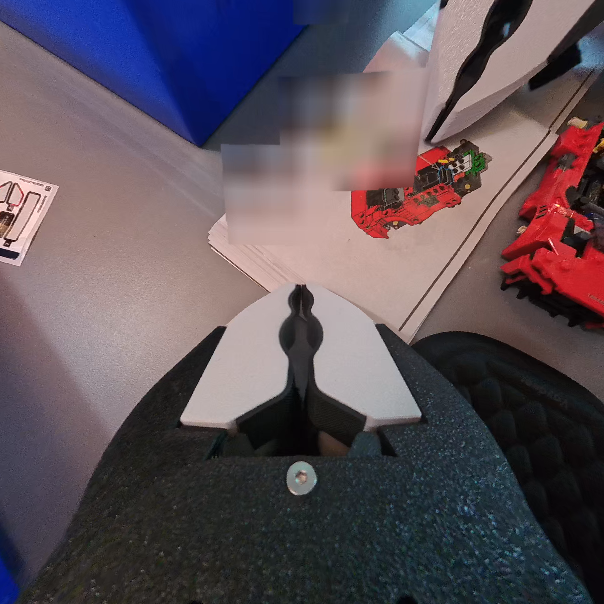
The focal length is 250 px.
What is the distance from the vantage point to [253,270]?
149 millimetres

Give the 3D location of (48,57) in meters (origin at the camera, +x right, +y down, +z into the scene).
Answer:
(-0.172, -0.166, 0.172)

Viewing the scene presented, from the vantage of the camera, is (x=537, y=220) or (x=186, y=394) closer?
(x=186, y=394)

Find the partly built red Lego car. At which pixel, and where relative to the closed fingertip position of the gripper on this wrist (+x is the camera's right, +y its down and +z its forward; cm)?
[562,235], offset (13.6, -2.6, -1.3)

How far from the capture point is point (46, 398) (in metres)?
0.133

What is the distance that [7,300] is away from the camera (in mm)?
142

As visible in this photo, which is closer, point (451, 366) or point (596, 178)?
point (451, 366)

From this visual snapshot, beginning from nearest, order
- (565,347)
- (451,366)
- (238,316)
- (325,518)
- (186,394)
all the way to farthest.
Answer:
1. (325,518)
2. (186,394)
3. (238,316)
4. (451,366)
5. (565,347)

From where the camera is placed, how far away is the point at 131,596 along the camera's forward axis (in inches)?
1.47

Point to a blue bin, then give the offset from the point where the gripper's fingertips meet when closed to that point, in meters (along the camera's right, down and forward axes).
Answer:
(163, 49), offset (-0.058, -0.098, -0.037)

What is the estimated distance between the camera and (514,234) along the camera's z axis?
0.159 meters

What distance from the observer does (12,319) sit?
0.140m

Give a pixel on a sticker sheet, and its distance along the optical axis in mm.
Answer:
(23, 215), 151 mm

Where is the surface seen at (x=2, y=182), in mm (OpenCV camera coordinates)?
(-182, -73, 154)

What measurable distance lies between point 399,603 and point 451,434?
0.033 m

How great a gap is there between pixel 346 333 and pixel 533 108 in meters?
0.221

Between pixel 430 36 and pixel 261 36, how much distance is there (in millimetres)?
127

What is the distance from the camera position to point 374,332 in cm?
9.2

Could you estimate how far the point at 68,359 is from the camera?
13.7cm

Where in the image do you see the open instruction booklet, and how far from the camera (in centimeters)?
(376, 271), 15.0 centimeters

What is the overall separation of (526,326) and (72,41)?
0.296 m
